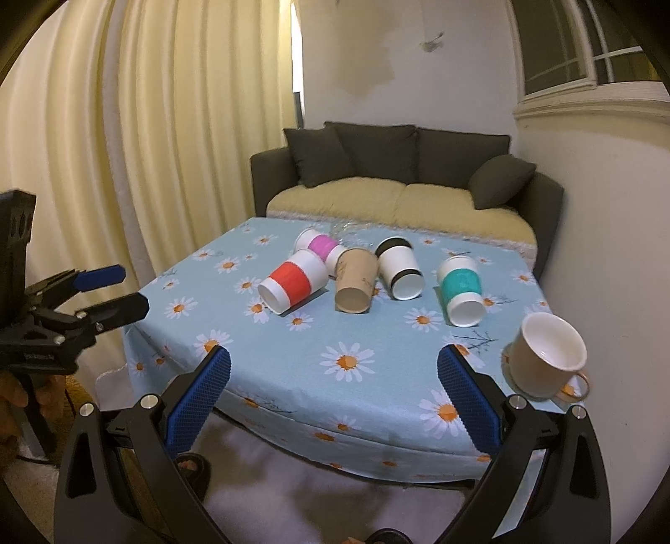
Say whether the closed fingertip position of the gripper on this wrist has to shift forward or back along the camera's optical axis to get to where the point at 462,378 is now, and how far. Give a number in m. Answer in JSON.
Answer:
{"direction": "back", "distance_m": 0.046}

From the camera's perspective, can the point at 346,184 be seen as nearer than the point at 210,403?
No

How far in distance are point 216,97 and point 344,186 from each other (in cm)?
78.8

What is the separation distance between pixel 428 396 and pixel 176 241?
3.669 feet

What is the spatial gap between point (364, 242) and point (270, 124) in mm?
1302

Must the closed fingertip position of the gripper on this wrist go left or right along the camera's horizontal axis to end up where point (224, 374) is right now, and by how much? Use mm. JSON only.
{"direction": "left", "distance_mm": 49}

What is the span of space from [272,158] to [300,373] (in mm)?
1029

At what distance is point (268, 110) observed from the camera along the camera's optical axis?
130.1 cm

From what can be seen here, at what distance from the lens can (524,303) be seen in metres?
0.362

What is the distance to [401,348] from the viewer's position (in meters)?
0.309

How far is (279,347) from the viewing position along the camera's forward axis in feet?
1.052

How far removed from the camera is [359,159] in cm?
130.6

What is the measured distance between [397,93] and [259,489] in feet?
6.108

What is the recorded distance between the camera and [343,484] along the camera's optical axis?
18.13 inches

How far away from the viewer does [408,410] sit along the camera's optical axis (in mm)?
232

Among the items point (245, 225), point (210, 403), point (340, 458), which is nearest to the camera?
point (210, 403)

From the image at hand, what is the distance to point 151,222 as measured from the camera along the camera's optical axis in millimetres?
831

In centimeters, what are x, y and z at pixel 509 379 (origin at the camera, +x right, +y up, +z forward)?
(21.8, -12.5, 24.3)

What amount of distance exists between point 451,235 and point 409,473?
78.4 cm

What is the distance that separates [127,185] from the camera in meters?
0.630

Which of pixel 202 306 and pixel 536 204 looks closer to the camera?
pixel 202 306

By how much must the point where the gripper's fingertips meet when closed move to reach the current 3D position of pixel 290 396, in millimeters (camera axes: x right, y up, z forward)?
(-47, -97, 136)

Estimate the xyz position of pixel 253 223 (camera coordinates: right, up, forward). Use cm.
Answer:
(-23.5, 16.4, 73.6)

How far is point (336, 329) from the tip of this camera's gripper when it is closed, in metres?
0.221

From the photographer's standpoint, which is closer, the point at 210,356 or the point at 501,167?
the point at 210,356

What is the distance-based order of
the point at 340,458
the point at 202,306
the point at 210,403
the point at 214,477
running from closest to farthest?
the point at 210,403, the point at 340,458, the point at 202,306, the point at 214,477

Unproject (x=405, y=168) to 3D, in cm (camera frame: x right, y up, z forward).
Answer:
(40.4, 59.8, 127.4)
